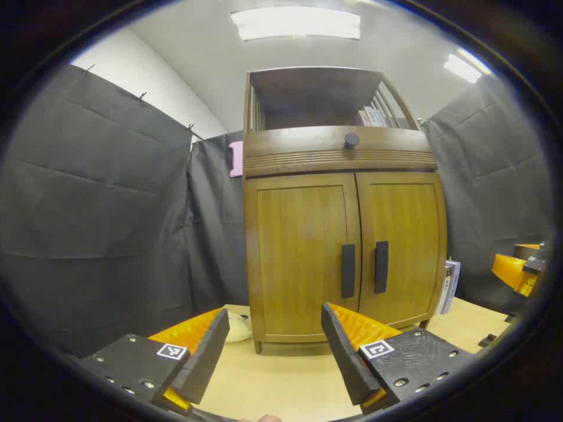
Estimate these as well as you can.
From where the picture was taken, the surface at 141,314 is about 73.0 centimetres away.
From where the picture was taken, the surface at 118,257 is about 73.5 centimetres away.
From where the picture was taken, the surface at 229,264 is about 133.3 centimetres away.
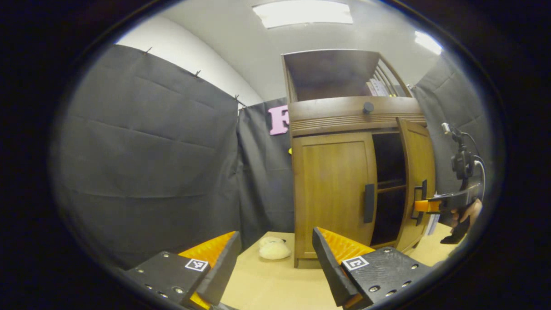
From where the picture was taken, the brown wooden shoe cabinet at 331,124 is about 44.8 centimetres away.
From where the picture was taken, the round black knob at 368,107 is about 39.2 centimetres away.
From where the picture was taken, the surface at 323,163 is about 41.6 centimetres away.
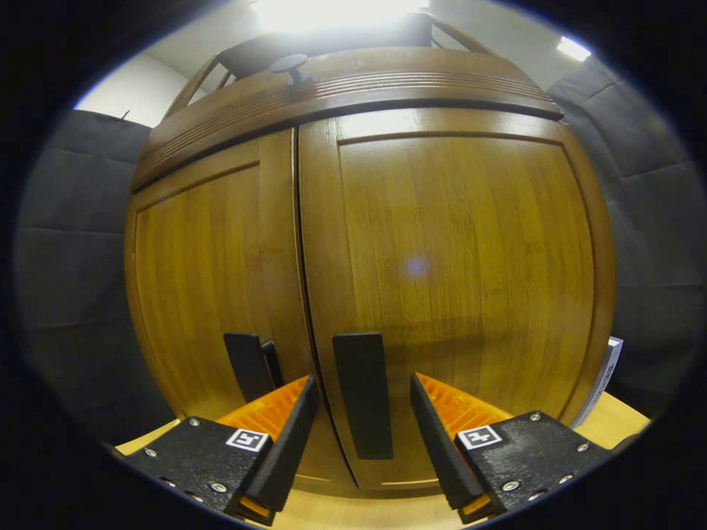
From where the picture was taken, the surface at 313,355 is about 16.9 centimetres away.
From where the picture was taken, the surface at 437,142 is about 15.0 centimetres away.
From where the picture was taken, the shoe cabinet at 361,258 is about 16.3 centimetres away.
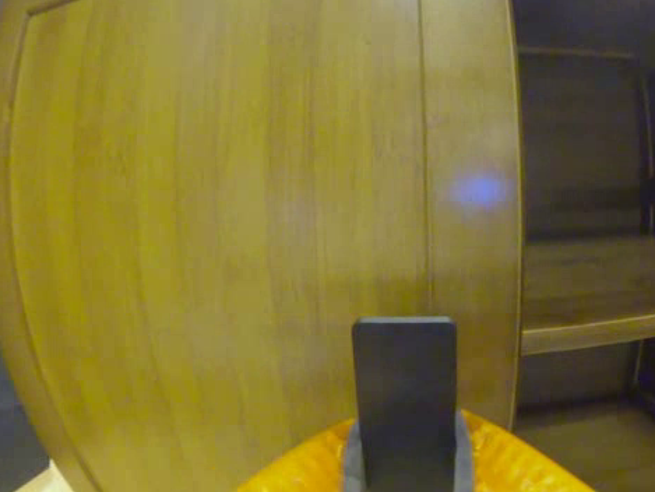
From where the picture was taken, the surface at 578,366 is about 51.5 centimetres away.
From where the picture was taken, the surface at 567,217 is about 48.5 centimetres away.
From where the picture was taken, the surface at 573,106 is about 45.6 centimetres away.
